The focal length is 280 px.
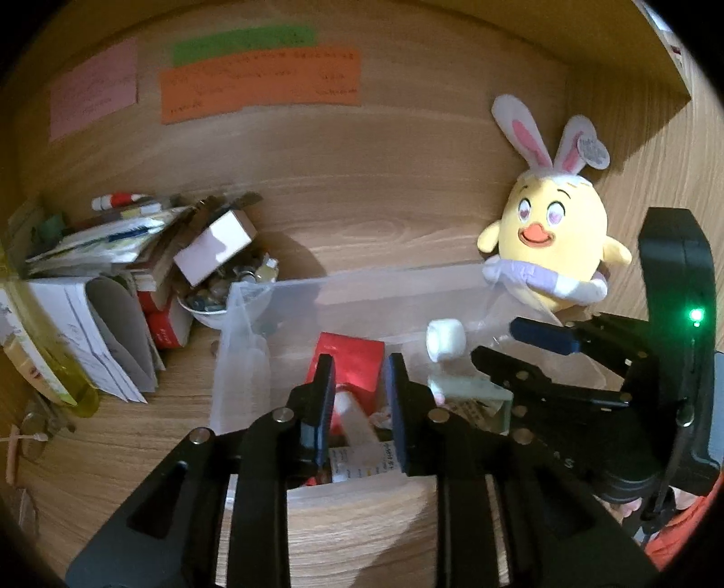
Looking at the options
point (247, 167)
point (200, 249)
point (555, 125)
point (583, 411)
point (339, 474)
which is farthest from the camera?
point (555, 125)

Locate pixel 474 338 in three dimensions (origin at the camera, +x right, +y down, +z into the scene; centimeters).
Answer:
(12.1, 4.8, 28.0)

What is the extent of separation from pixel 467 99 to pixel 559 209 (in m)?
0.167

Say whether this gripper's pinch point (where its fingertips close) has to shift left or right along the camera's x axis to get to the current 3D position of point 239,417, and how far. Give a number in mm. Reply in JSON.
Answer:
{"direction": "left", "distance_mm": 75}

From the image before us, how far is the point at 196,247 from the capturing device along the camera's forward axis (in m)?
0.212

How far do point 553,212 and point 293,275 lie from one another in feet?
1.046

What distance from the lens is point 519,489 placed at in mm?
47

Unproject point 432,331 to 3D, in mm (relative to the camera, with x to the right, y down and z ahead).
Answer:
(64, 34, 244)

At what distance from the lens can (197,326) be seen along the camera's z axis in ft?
0.886

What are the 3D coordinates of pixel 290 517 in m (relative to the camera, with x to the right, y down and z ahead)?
(-0.048, 0.150, 0.137)

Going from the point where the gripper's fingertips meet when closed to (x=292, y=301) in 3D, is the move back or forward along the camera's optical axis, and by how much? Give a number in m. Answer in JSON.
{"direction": "forward", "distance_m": 0.095}

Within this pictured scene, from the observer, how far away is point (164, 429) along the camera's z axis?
6.79 inches

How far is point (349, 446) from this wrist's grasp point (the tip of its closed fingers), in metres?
0.049

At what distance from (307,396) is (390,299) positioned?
0.546 ft

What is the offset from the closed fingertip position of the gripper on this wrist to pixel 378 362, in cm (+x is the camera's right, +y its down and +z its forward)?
(1.3, 1.9, 8.5)

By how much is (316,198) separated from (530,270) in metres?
0.247

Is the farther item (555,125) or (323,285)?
(555,125)

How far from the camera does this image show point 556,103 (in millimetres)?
264

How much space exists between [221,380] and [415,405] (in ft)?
0.360

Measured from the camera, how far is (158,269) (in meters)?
0.192

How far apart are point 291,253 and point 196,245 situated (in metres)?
0.128

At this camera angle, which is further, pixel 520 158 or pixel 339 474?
pixel 520 158

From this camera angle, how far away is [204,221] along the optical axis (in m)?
0.207

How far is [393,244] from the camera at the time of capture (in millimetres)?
354

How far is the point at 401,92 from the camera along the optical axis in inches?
9.47

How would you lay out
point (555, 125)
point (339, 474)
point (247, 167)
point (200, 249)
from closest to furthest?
point (339, 474), point (200, 249), point (247, 167), point (555, 125)

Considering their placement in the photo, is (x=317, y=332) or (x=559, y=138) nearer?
(x=317, y=332)
